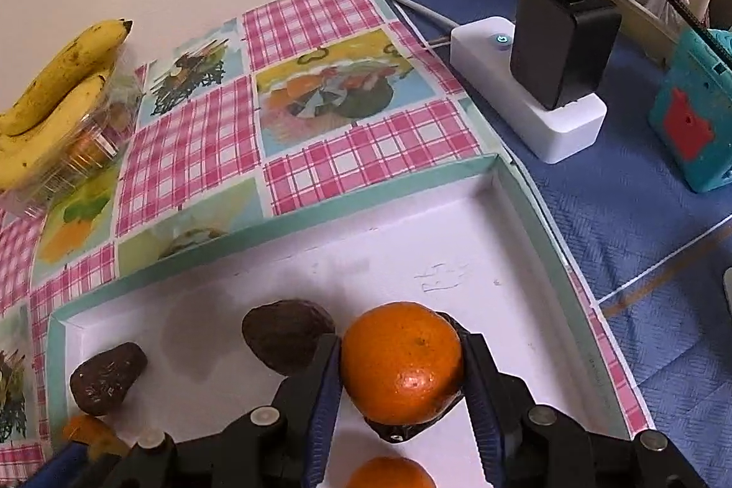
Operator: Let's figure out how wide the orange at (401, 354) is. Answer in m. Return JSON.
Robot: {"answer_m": 0.034}
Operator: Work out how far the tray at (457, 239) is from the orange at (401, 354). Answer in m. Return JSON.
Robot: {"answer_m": 0.103}
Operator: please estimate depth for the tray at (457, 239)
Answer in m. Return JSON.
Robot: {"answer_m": 0.190}
